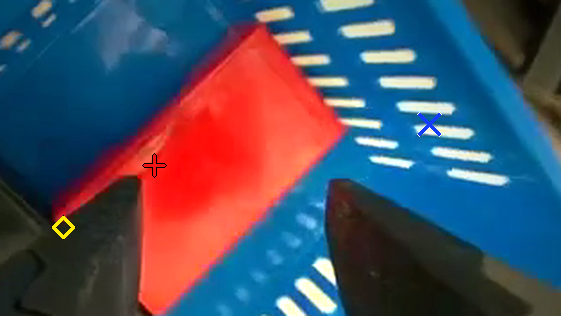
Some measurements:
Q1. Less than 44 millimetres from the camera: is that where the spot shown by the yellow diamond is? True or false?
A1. false

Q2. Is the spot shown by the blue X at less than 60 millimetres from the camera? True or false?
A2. false

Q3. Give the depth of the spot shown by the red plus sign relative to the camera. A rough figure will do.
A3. 135 millimetres or so.

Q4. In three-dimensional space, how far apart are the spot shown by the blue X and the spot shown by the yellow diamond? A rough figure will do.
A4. My estimate is 80 millimetres.

